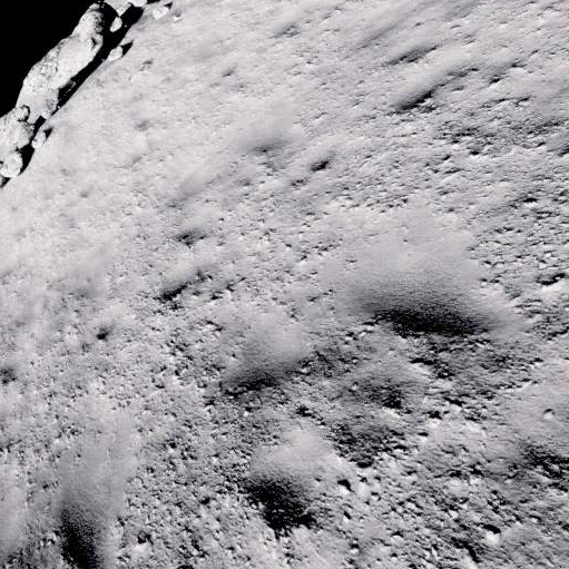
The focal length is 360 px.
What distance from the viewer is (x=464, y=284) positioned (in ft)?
10.1

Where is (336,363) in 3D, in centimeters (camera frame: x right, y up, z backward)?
(48, -74, -325)

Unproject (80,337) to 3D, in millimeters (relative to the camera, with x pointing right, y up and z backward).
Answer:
(-3345, -888, -5689)

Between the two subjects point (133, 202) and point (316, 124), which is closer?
point (316, 124)

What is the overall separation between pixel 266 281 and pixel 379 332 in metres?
1.67

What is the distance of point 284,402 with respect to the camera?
10.8 feet

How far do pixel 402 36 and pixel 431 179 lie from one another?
10.2ft

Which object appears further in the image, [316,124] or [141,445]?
[316,124]

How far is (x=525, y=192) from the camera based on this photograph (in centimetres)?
328

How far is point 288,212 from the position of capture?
192 inches

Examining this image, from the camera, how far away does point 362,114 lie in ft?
16.9

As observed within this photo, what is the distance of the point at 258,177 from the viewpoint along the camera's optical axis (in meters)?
5.66

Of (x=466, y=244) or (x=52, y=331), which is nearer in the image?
(x=466, y=244)

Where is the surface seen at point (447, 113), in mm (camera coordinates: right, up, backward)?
(1883, 1978, -4344)

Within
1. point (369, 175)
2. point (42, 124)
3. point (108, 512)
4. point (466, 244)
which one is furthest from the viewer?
point (42, 124)

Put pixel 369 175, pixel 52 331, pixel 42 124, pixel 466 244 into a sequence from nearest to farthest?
pixel 466 244, pixel 369 175, pixel 52 331, pixel 42 124

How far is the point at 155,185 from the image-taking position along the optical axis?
23.5 feet

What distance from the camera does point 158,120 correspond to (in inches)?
320

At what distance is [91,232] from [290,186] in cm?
466

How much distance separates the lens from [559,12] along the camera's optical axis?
4269 mm

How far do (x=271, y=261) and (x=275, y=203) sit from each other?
1.02 m

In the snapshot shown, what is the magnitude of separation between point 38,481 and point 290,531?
3.78 metres

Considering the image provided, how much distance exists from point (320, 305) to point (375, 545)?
2127 mm
